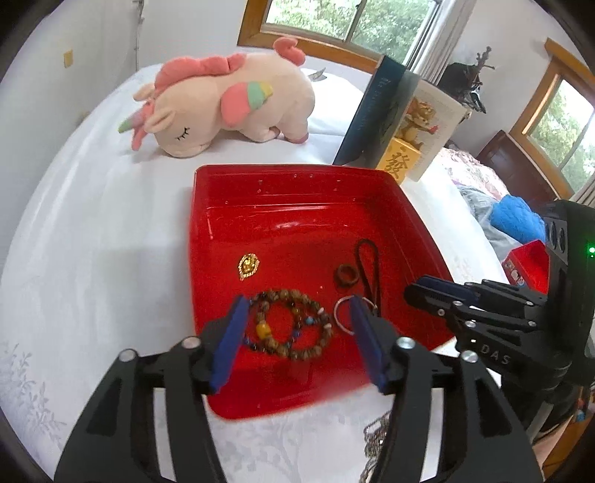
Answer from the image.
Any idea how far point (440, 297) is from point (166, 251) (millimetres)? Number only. 264
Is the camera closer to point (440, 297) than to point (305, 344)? yes
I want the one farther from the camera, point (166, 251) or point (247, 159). point (247, 159)
